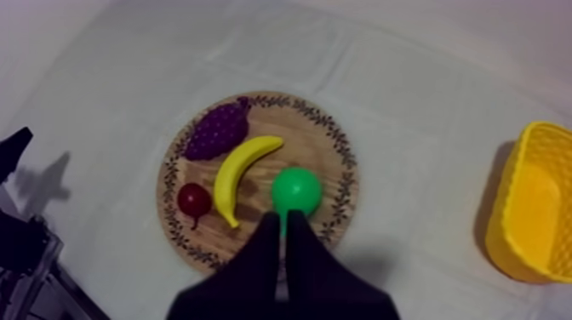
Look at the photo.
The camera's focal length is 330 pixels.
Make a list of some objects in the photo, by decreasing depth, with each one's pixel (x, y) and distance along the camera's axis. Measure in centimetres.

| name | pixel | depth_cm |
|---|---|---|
| round wooden board | [314, 142] | 49.9 |
| purple toy grapes | [225, 127] | 48.1 |
| yellow toy banana | [228, 176] | 45.8 |
| red toy cherry | [193, 200] | 44.5 |
| yellow plastic basket | [529, 237] | 40.5 |

